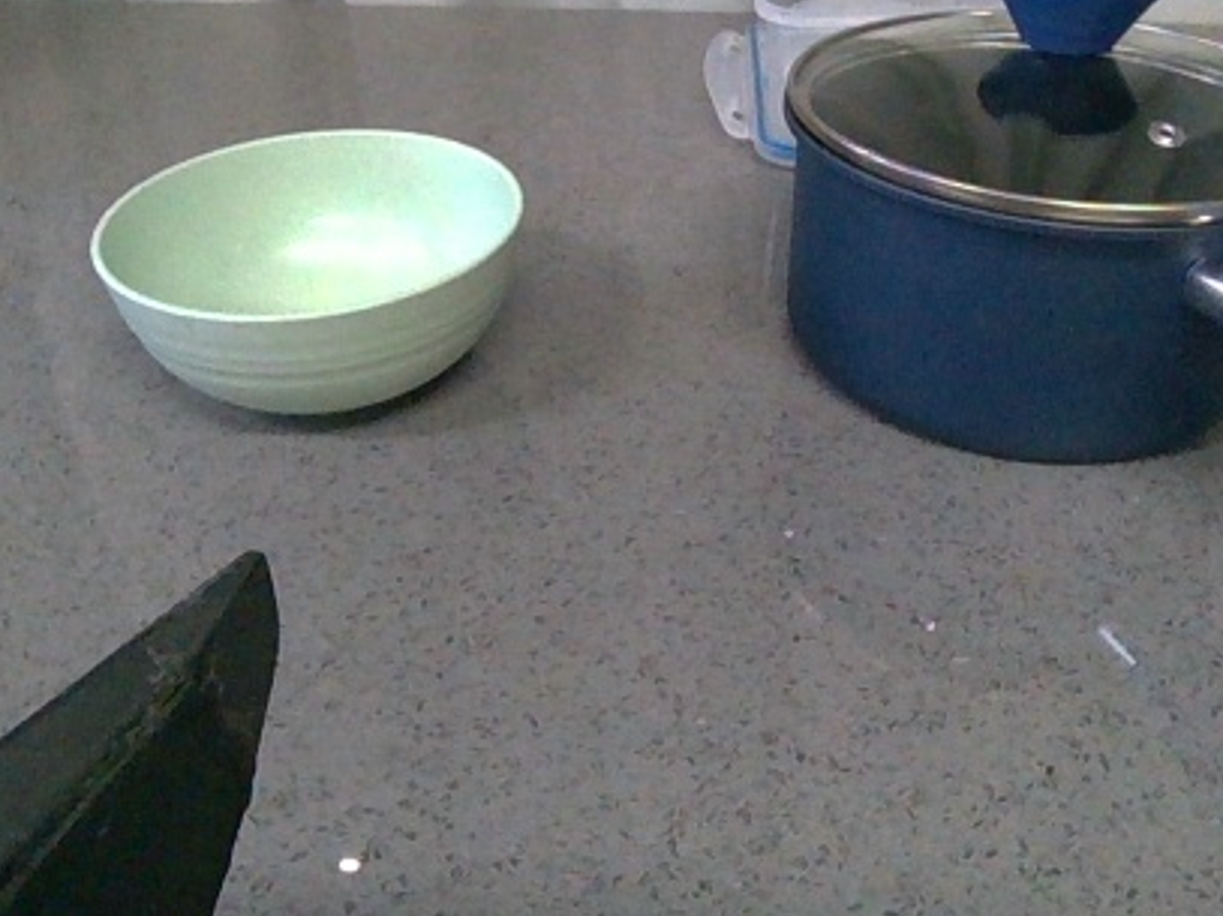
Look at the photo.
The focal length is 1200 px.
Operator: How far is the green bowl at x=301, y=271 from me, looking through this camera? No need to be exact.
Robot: The camera is 0.44 metres from the green bowl at x=301, y=271.
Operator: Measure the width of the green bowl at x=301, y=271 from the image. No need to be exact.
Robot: Close to 0.12 metres.
